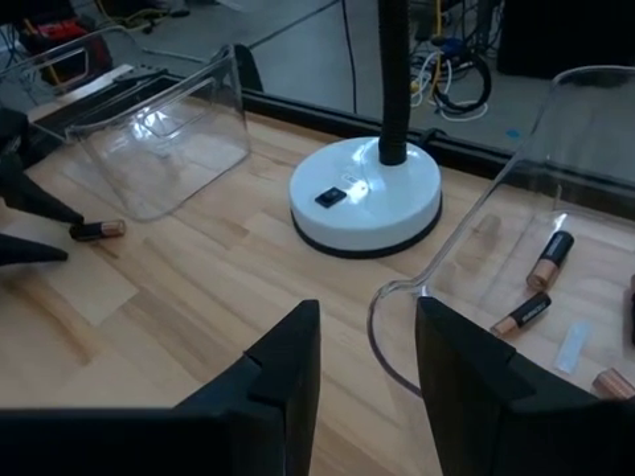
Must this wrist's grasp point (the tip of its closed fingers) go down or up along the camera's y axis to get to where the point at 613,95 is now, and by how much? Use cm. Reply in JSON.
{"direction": "up", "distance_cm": 10.8}

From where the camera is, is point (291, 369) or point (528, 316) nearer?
point (291, 369)

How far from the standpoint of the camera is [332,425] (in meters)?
0.239

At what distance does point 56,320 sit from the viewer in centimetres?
32.9

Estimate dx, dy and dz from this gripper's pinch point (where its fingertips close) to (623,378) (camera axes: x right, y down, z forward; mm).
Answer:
(147, 54, 110)

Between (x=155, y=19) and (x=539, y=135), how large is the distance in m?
4.137

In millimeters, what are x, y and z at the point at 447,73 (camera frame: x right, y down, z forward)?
(648, -819, 2136)

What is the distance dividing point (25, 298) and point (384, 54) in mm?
343

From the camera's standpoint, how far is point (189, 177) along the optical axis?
407 mm

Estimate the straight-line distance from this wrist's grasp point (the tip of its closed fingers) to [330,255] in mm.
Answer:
226

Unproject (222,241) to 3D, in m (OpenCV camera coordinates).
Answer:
(-0.080, 0.003, 0.366)

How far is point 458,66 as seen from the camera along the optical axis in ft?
7.067

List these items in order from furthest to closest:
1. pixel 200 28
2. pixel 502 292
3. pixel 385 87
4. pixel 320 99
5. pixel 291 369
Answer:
pixel 200 28 > pixel 320 99 > pixel 385 87 > pixel 502 292 > pixel 291 369

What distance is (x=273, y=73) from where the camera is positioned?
269.7 cm

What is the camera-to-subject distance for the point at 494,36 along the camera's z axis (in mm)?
2422

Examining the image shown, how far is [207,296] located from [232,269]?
30 mm

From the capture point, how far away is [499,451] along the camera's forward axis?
62 mm

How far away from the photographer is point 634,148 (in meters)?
0.282

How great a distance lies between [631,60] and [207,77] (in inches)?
86.27

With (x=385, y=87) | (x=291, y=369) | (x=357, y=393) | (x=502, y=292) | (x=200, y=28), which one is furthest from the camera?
(x=200, y=28)

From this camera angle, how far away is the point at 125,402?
0.882 feet

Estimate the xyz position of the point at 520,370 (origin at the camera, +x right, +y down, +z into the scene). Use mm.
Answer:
(31, 20, 66)

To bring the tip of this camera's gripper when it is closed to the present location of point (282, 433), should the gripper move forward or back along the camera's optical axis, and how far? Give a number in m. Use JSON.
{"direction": "back", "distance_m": 0.049}

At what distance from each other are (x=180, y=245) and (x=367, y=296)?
172 millimetres

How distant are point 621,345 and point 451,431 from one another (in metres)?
0.223

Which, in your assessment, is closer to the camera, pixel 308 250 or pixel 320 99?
pixel 308 250

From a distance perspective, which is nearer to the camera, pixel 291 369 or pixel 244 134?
pixel 291 369
